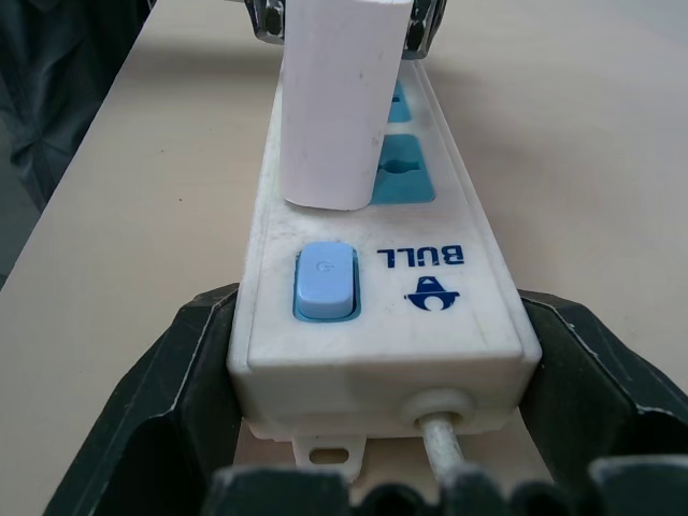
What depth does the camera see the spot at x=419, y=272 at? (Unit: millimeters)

84mm

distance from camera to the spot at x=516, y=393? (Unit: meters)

0.077m

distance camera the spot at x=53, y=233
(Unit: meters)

0.142m

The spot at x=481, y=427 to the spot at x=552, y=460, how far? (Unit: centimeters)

1.4cm

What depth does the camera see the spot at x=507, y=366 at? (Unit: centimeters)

7.2cm

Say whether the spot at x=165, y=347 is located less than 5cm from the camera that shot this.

no

